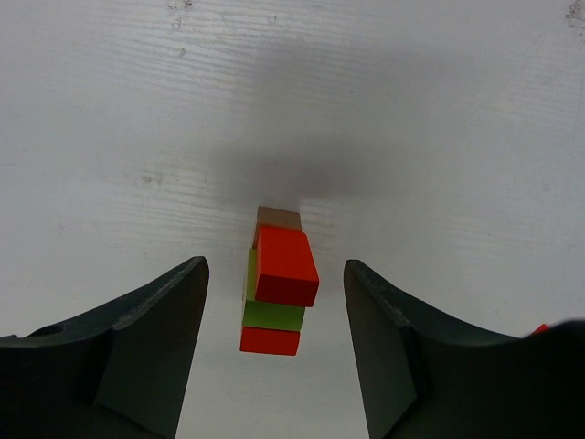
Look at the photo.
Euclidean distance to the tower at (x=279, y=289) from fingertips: 0.011 metres.
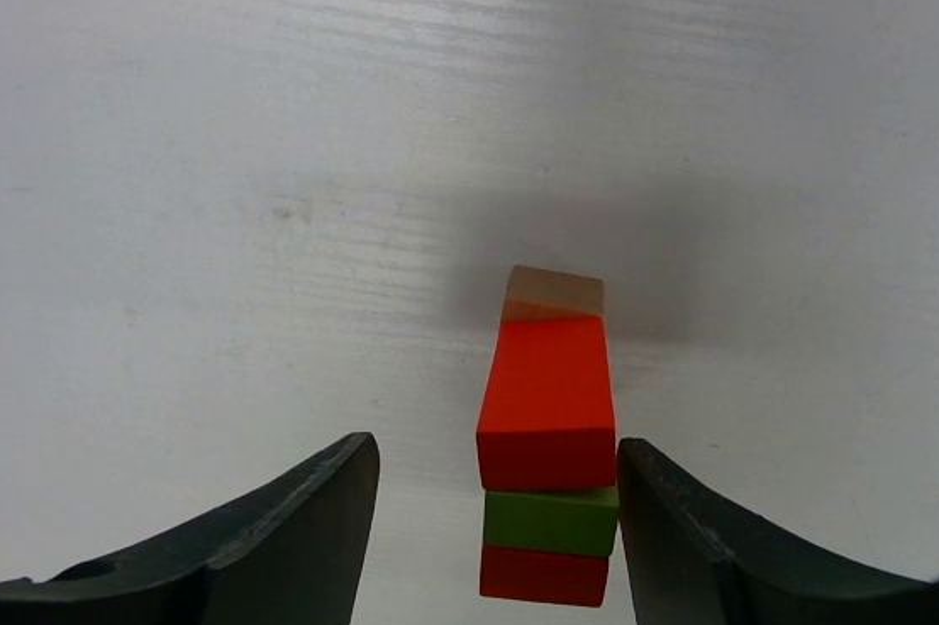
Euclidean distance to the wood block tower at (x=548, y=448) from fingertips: 0.034 metres.
